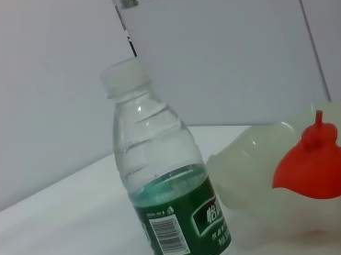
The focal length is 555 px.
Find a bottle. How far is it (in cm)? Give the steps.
Pixel: (170, 204)
Opposite edges: (128, 194), (203, 162)
Size in the image = √((203 - 128)² + (194 - 162)²) = 82 px
Actual size ≈ 5.8 cm
Depth = focal length × actual size / size in the image = 555 × 5.8 / 82 = 39.3 cm
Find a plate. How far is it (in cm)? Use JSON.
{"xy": [252, 176], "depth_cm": 52.2}
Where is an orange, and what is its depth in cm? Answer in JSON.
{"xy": [318, 162], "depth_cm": 42.9}
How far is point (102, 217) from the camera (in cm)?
67.3
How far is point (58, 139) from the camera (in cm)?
93.6
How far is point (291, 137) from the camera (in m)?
0.545
